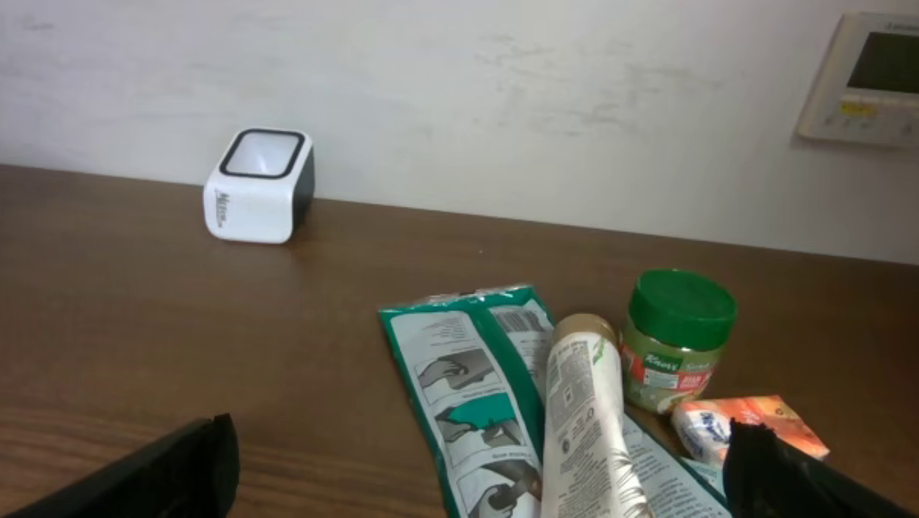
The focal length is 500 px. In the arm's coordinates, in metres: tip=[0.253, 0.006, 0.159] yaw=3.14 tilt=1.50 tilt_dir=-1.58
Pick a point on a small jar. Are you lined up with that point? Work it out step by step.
Small jar: at (680, 319)
Spot straight below the gripper: below the picture
Offset right in the picture ≈ 0.138 m
Offset up in the picture ≈ 0.186 m
Picture right, in the arm's axes = (cos(yaw), sin(yaw)) = (cos(3.14), sin(3.14)) = (-1.000, 0.002)
Picture up, in the arm's axes = (-sin(yaw), cos(yaw)) = (-0.002, -1.000)
Move = offset right · picture right + offset up · picture up = 0.138 · (-1.000, 0.002) + 0.186 · (-0.002, -1.000) = (-0.138, -0.186) m
New position = tip + move = (0.253, 0.006) + (-0.138, -0.186) = (0.115, -0.180) m
Length of the move = √((-0.138)² + (-0.186)²) = 0.232 m
Lined up (within 0.02 m)? 0.232 ≥ 0.02, so no
